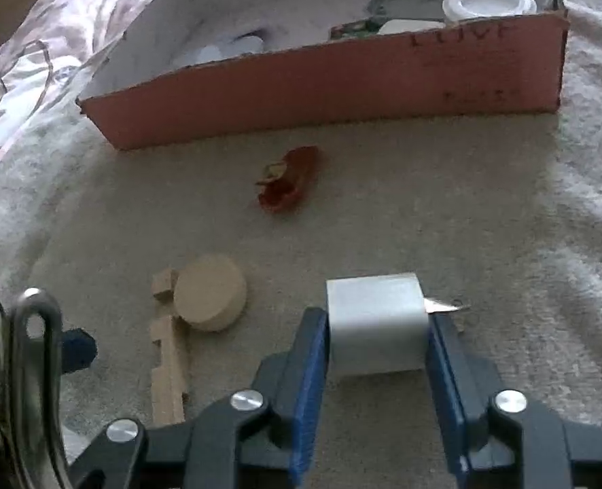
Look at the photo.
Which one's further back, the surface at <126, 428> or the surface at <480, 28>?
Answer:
The surface at <480, 28>
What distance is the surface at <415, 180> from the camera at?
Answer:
164mm
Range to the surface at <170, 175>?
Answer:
227mm
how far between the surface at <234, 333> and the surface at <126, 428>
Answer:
85mm
